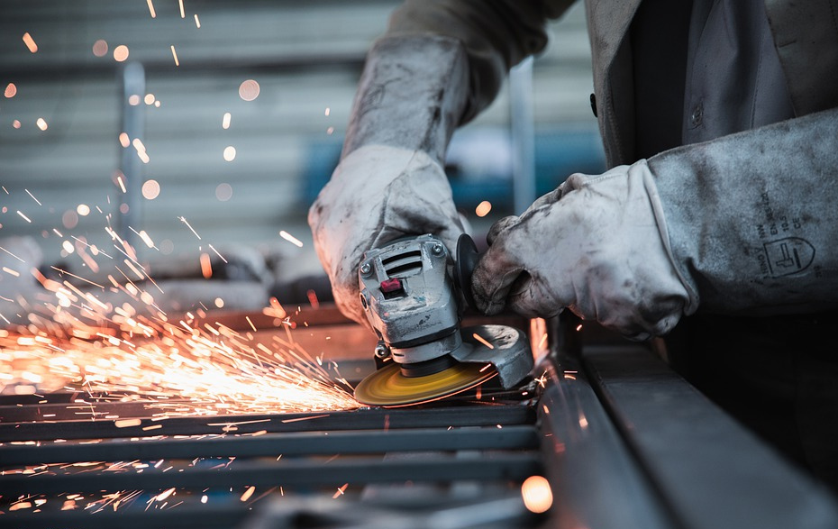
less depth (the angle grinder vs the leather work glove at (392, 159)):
angle grinder
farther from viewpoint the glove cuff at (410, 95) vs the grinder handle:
glove cuff
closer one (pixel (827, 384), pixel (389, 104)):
pixel (827, 384)
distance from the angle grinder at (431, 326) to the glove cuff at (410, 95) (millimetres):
297
